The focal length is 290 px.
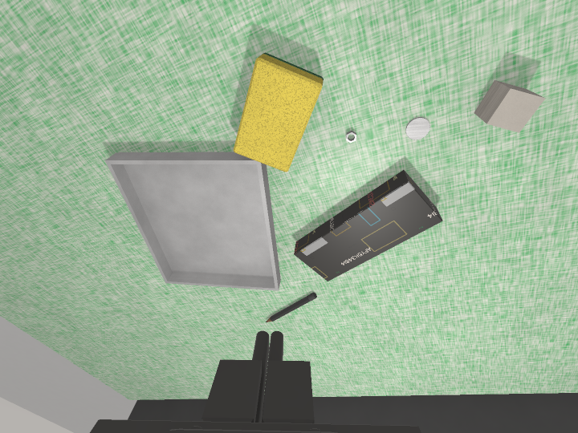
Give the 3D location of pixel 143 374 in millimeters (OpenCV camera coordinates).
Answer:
(-371, 404, 729)

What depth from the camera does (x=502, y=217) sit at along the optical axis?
317mm

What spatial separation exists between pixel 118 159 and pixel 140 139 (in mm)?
32

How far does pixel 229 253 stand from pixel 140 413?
78.6 cm

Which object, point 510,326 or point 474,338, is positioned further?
point 474,338

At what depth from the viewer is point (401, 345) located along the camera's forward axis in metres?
0.493

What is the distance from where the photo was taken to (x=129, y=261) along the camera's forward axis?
455 mm

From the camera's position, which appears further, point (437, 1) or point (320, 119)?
point (320, 119)

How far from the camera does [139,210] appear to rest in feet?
1.211

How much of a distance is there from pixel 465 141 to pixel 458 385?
1.666 ft

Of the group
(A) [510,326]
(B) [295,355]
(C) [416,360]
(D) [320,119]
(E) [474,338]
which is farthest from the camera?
(B) [295,355]

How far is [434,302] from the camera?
1.366ft

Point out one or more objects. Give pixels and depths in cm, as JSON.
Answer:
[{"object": "sponge", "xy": [276, 111], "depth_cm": 25.1}, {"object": "coin", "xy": [417, 128], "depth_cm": 27.0}, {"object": "pencil", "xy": [293, 307], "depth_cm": 45.5}, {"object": "box", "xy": [368, 228], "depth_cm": 31.9}, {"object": "tray", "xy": [202, 216], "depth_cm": 37.1}, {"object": "cube", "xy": [508, 106], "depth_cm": 22.5}]

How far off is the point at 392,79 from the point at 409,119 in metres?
0.040

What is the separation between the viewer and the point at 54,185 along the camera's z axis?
1.240 ft

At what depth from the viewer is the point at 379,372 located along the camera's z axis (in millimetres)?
560

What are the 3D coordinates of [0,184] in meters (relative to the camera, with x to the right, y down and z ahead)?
(-0.393, -0.044, 0.389)

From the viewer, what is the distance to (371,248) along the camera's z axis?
0.337m
